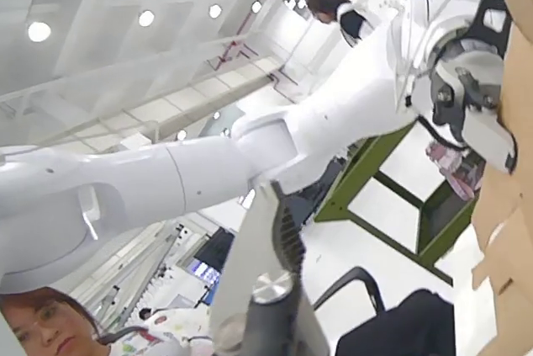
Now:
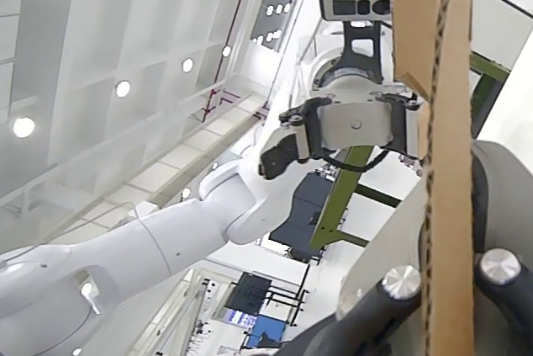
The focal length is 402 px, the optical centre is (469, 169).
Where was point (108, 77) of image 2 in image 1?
[134, 3]
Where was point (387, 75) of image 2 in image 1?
[509, 56]
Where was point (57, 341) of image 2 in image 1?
[43, 261]
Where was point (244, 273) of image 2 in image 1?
[220, 229]
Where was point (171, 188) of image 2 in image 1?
[167, 128]
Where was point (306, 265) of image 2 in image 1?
hidden
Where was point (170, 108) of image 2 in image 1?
[186, 49]
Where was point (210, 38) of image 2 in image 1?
out of view
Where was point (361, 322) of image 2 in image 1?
on the gripper
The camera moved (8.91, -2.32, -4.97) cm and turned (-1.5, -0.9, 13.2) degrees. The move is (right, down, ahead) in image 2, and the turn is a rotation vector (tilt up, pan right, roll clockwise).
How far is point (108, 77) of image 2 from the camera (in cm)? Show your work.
In image 1: (134, 3)
Lens distortion: too large to triangulate
Depth by eye ≈ 480.2 cm
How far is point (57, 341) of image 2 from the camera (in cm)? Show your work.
In image 1: (43, 261)
Lens distortion: too large to triangulate
Depth by eye ≈ 43.5 cm
